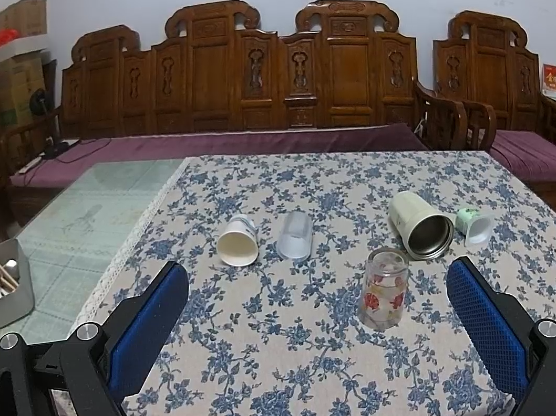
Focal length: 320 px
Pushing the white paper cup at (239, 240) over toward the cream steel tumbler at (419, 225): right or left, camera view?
right
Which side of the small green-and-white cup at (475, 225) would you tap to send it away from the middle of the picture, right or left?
left
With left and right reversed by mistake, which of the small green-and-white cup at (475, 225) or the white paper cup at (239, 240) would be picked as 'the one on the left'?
the small green-and-white cup
